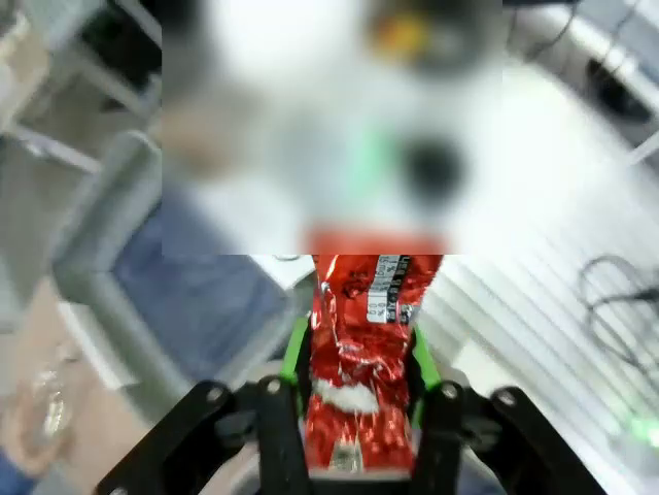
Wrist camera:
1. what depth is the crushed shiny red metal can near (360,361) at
about 0.126 m
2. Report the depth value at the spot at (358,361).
about 0.126 m
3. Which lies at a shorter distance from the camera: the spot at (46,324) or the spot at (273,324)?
the spot at (273,324)
